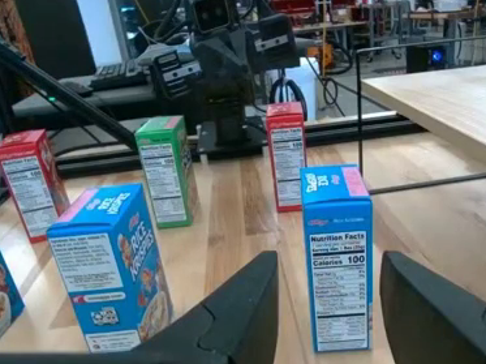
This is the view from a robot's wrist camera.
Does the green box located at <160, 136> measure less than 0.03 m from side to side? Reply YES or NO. NO
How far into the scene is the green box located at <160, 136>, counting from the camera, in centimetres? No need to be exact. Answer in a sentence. The green box located at <160, 136> has a depth from the camera of 48 cm.
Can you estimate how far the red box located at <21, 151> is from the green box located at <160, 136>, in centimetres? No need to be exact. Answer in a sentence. The distance of the green box located at <160, 136> from the red box located at <21, 151> is about 17 cm.
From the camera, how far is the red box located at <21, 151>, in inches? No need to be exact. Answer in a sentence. The distance from the camera to the red box located at <21, 151> is 19 in.
